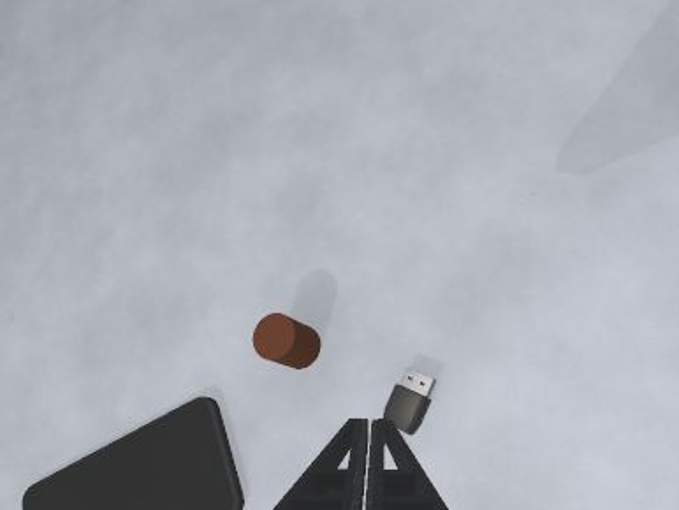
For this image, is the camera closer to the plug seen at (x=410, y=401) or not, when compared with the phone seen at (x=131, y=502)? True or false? true
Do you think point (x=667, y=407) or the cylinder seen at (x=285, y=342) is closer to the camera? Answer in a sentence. The nearer to the camera, of point (x=667, y=407) and the cylinder seen at (x=285, y=342), is point (x=667, y=407).
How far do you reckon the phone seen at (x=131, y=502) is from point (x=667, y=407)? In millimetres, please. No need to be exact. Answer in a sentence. As the crow flies, the phone seen at (x=131, y=502) to point (x=667, y=407) is 272 millimeters.
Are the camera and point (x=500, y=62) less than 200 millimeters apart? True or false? false
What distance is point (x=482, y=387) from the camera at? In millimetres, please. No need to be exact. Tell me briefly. The depth at point (x=482, y=387) is 249 millimeters.
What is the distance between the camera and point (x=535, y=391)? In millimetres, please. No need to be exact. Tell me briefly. Measured from the camera, point (x=535, y=391) is 239 millimeters away.
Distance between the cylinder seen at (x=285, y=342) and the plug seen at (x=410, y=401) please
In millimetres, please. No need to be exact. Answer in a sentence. The cylinder seen at (x=285, y=342) and the plug seen at (x=410, y=401) sit about 67 millimeters from each other.
